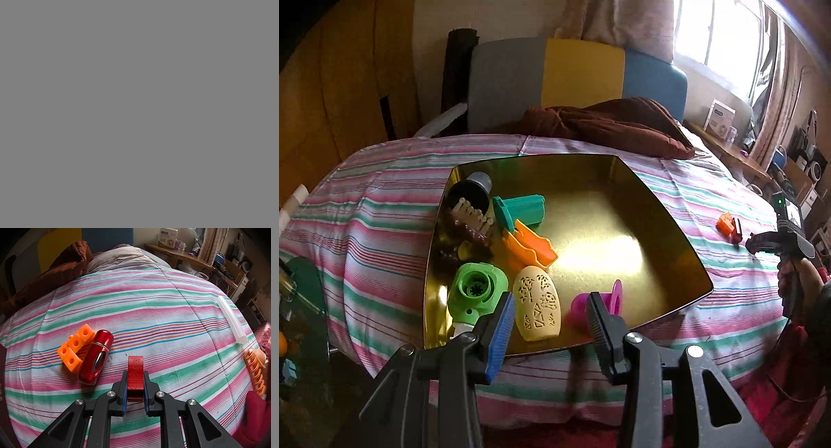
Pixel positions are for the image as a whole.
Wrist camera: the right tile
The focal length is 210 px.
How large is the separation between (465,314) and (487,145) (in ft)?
1.34

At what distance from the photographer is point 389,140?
2.808 ft

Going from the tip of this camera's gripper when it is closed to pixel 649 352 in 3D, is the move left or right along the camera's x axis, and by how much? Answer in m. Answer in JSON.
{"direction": "right", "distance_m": 0.037}

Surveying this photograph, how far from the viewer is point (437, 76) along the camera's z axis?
2.957 ft

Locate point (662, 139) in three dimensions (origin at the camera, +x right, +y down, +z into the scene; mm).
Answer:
(291, -263, 450)

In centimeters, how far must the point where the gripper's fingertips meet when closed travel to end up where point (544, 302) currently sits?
5.3

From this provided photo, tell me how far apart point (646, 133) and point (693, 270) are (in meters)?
0.41

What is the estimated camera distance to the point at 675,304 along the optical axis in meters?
0.21

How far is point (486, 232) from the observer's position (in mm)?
216

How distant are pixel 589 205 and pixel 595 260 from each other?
104mm

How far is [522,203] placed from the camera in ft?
0.82

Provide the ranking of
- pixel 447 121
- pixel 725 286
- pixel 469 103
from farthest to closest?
1. pixel 469 103
2. pixel 447 121
3. pixel 725 286

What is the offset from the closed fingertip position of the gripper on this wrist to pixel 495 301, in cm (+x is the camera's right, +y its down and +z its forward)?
(-4.5, 1.6, 3.7)

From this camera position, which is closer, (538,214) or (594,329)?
(594,329)

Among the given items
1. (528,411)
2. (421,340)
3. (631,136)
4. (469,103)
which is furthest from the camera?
(469,103)

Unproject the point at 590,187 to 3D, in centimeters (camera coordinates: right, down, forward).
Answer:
(6.7, -8.9, 35.1)

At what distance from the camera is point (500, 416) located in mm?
139

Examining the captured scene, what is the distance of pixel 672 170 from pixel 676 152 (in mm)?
59

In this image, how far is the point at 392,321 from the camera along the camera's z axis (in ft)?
0.57

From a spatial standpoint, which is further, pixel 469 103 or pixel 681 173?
pixel 469 103

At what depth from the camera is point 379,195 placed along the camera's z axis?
32.1 centimetres

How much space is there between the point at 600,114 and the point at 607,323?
0.70 metres

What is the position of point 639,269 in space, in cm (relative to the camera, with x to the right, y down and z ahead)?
(11.1, 3.7, 24.8)

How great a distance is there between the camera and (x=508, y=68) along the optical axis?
0.74 m

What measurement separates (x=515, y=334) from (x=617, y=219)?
0.22m

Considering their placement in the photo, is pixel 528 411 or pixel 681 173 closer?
pixel 528 411

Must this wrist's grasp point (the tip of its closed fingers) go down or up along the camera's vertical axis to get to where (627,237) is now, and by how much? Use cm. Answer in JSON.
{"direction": "up", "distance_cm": 3.8}
